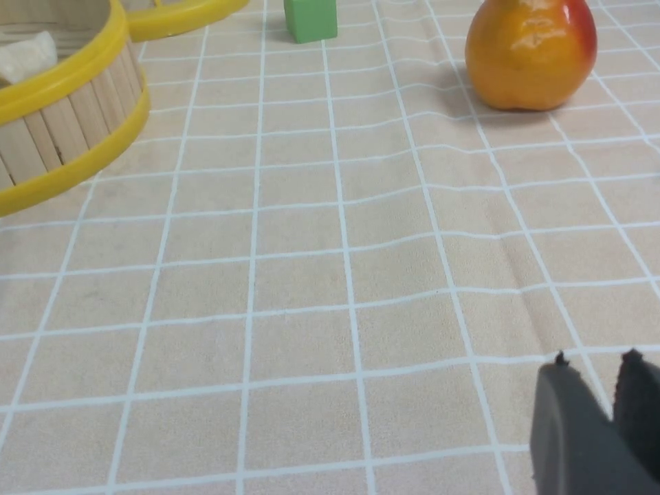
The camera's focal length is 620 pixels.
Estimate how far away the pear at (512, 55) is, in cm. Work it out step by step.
True size ≈ 7.9 cm
Edge pixels: (465, 55), (596, 55)
Size in the image = 596 - 465 = 131 px
Depth = focal length * true size / size in the image = 620 * 7.9 / 131 = 37.4 cm
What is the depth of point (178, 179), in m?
0.373
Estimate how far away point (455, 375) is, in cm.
25.9
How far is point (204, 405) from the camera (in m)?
0.256
